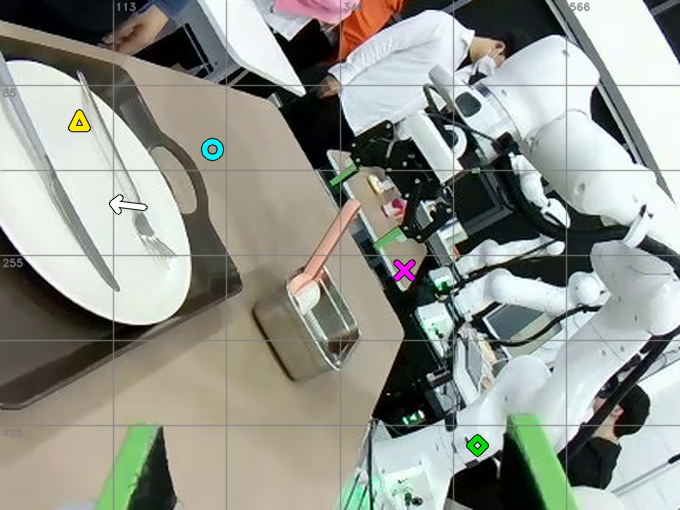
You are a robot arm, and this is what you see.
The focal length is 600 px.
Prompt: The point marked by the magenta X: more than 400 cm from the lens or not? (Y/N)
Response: N

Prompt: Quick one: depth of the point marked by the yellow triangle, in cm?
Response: 51 cm

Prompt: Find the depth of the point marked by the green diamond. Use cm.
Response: 111 cm

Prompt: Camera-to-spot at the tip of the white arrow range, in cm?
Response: 51 cm

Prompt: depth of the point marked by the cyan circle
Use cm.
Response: 83 cm

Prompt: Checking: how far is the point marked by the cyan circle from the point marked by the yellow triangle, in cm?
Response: 33 cm

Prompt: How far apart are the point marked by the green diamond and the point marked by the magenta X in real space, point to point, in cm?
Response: 132 cm

